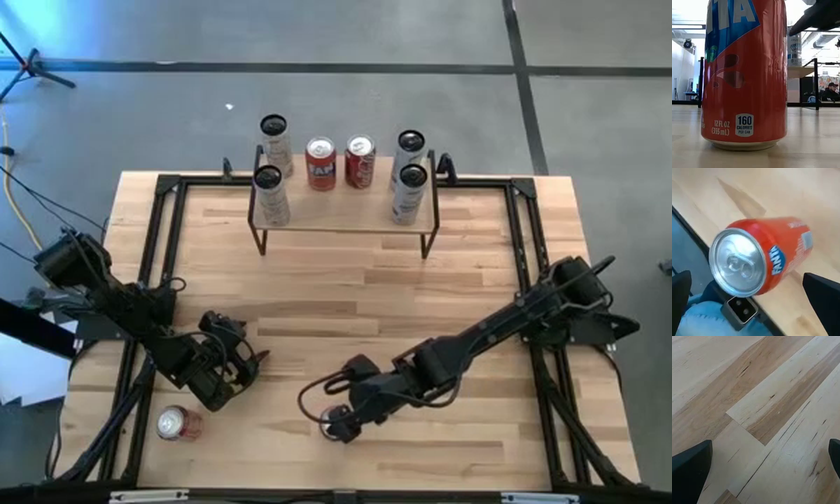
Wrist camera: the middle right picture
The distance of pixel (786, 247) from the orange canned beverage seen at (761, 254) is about 2.7 cm.
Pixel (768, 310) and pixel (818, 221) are 16.1 cm apart.
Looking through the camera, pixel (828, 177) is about 18.1 cm away.
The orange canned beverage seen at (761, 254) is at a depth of 10.4 cm.
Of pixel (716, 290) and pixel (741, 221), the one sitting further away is pixel (716, 290).
